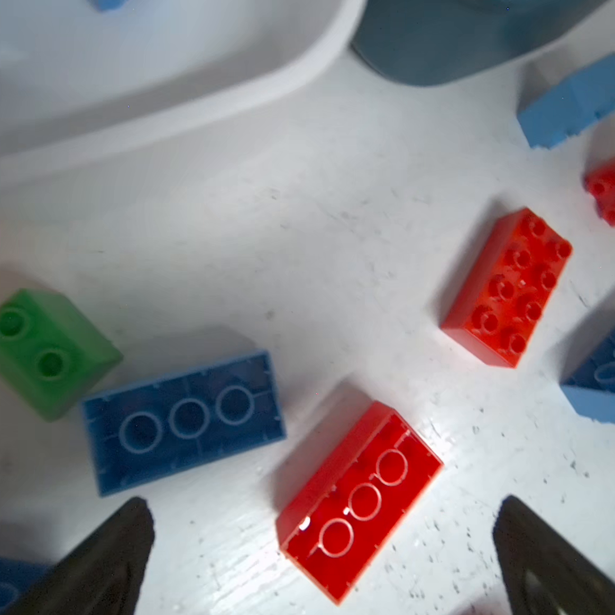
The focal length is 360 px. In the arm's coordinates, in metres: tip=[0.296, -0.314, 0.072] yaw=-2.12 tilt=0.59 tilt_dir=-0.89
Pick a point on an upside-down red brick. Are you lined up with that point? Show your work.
Upside-down red brick: pixel (358, 501)
Going straight down, the gripper lands at: (285, 448)
Error right in the picture ~ 0.026 m
Error up in the picture ~ -0.015 m
Picture right, in the arm's axes = (cos(yaw), sin(yaw)) = (cos(-2.12), sin(-2.12)) = (-0.522, -0.853)
Picture up, in the arm's axes = (-sin(yaw), cos(yaw)) = (0.853, -0.522)
Move = error right * picture right + error up * picture up = 0.026 * (-0.522, -0.853) + (-0.015) * (0.853, -0.522) = (-0.026, -0.014) m
Goal = tip + move = (0.296, -0.314) + (-0.026, -0.014) = (0.270, -0.328) m
Length of the move = sqrt((-0.026)**2 + (-0.014)**2) = 0.030 m
Lined up (within 0.02 m)? 0.030 >= 0.02, so no
